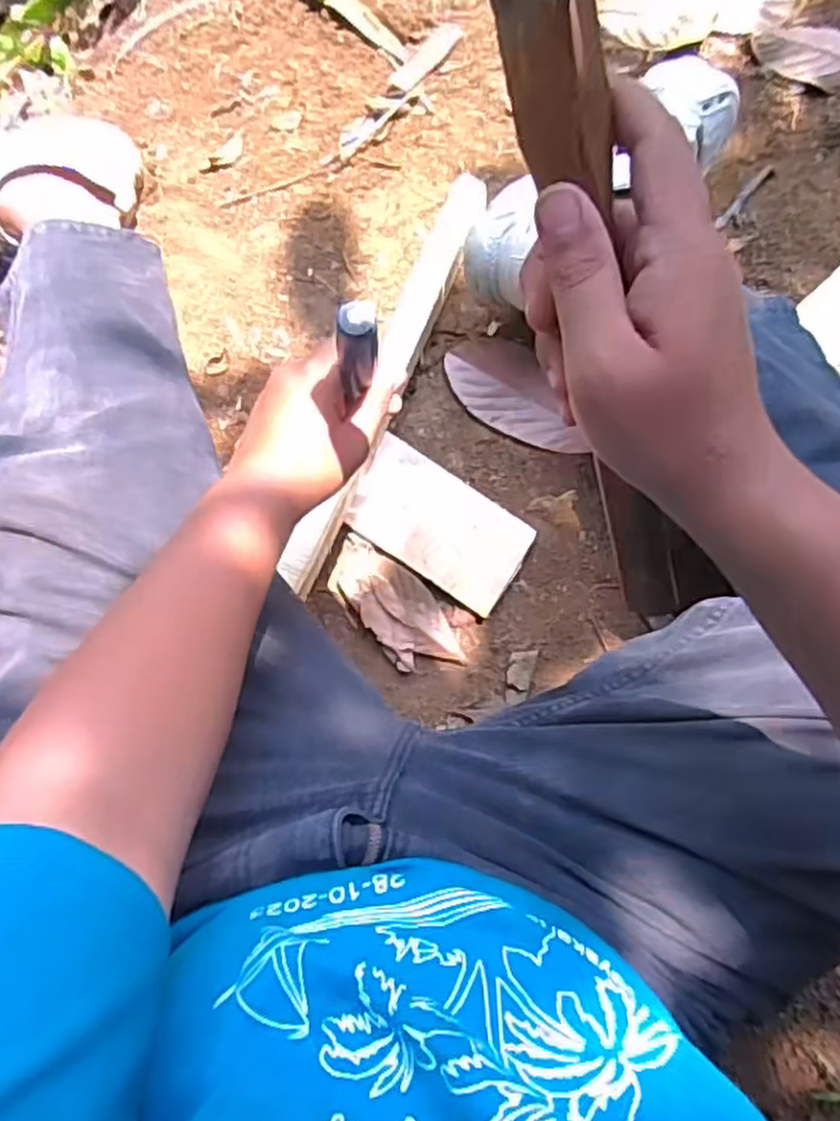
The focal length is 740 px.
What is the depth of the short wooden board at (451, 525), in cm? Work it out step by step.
Edges: (361, 474), (515, 577)
True span ≈ 16.3 cm
Span in the image = √((515 − 361)² + (577 − 474)²) = 185 px
Distance from the camera = focal length × true span ÷ span in the image = 740 × 16.3 ÷ 185 = 65.2 cm
